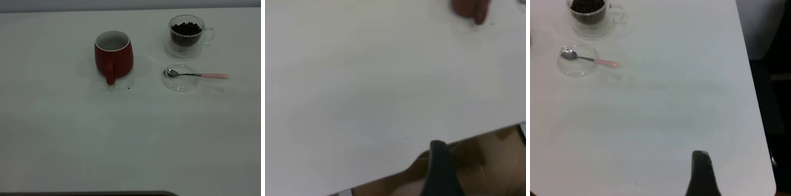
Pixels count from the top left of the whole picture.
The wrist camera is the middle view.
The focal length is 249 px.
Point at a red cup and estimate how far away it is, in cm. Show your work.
Position in the image: (471, 8)
Edge pixels: (455, 12), (487, 12)
Size in the image = 487 - 455 = 32 px
Actual size: about 7.1 cm
Depth = focal length * actual size / size in the image = 249 * 7.1 / 32 = 55.2 cm
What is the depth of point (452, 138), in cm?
47.7
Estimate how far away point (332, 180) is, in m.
0.456
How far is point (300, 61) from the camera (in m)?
0.539
